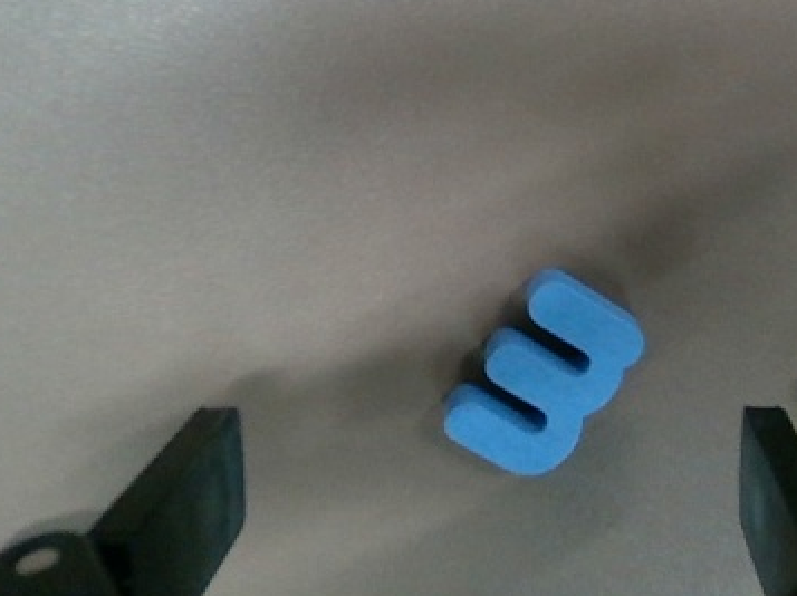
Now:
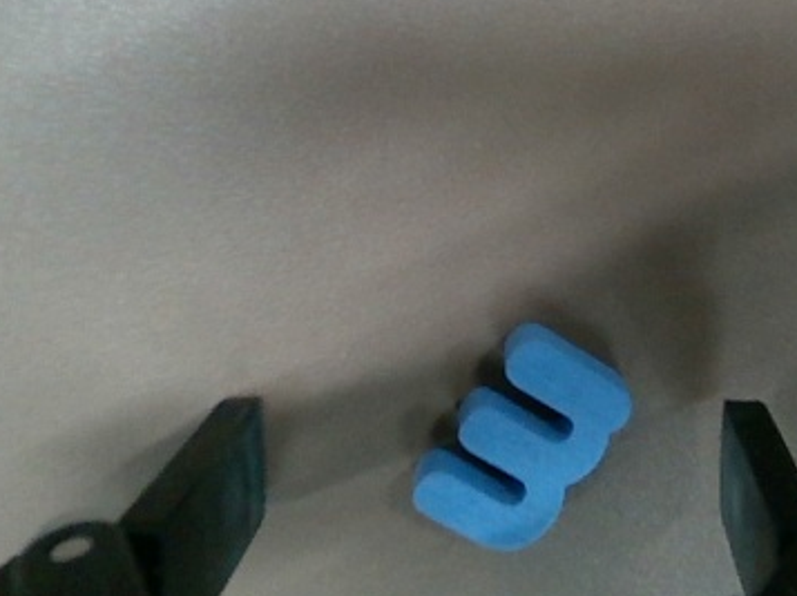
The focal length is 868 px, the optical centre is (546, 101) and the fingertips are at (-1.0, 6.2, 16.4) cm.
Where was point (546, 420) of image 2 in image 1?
[565, 356]
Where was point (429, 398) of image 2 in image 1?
[457, 337]
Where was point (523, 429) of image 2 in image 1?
[545, 364]
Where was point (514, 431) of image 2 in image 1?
[536, 366]
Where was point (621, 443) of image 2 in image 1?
[634, 378]
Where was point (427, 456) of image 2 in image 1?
[456, 390]
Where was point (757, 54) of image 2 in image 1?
[760, 22]
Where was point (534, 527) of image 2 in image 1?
[555, 454]
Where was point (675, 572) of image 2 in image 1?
[684, 501]
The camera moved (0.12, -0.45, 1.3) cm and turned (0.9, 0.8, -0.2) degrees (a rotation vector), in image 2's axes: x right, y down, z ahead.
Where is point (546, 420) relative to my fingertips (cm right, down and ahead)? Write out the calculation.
Same point in image 1: (565, 356)
Lens distortion: small
Corrected for the turn = (565, 356) rotated by (-0.9, -0.8, 0.2) degrees = (552, 371)
Parallax in y = 371 - 420 = -49 px
Pixels from centre = 371 - 101 = 270 px
Depth = (focal length × move down - pixels from centre × move ahead) / parallax = (868 × (-0.45) - 270 × 1.3) / (-49) = (-390.6 - 351) / (-49) = -741.6 / (-49) = 15.1 cm
Right of the camera = (x - centre x) × depth / focal length = (546 - 546) × 15.1 / 868 = 0.0 cm
Down from the camera = (y - centre y) × depth / focal length = (420 - 101) × 15.1 / 868 = 5.5 cm
From the fingertips = (right, down, depth) - fingertips = (0.0, 5.5, 15.1) - (-1.0, 6.2, 16.4) = (1.0, -0.7, -1.3) cm
Is that point where the fingertips would close? yes
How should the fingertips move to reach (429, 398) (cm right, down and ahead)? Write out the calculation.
Same point in image 1: (457, 337)
Lens distortion: small
Corrected for the turn = (457, 337) rotated by (-0.9, -0.8, 0.2) degrees = (443, 352)
Parallax in y = 352 - 398 = -46 px
Pixels from centre = 352 - 101 = 251 px
Depth = (focal length × move down - pixels from centre × move ahead) / parallax = (868 × (-0.45) - 251 × 1.3) / (-46) = (-390.6 - 326.3) / (-46) = -716.9 / (-46) = 15.6 cm
Right of the camera = (x - centre x) × depth / focal length = (429 - 546) × 15.6 / 868 = -2.1 cm
Down from the camera = (y - centre y) × depth / focal length = (398 - 101) × 15.6 / 868 = 5.3 cm
From the fingertips = (right, down, depth) - fingertips = (-2.1, 5.3, 15.6) - (-1.0, 6.2, 16.4) = (-1.1, -0.9, -0.8) cm
Is that point where the fingertips would close? yes
